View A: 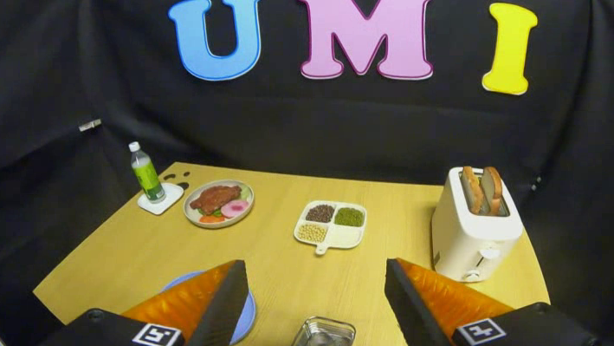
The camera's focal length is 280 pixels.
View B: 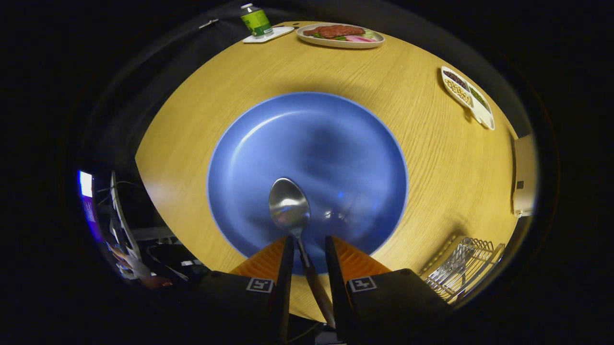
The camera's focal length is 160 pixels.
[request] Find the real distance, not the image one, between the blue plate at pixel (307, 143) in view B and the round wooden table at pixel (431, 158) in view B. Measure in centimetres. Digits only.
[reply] 16.0
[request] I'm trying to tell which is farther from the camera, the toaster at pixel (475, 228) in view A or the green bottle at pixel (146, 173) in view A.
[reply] green bottle
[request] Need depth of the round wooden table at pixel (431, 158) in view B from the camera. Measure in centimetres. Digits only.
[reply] 15.6
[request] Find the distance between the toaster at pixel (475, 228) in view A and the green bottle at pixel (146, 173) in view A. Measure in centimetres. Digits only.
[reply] 83.2
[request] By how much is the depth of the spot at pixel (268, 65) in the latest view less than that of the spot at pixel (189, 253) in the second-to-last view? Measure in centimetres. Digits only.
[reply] 39.5
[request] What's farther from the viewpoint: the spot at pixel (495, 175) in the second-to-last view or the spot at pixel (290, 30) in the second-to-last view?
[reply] spot at pixel (290, 30) in the second-to-last view
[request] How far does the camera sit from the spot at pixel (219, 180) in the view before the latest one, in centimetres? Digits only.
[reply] 92.9
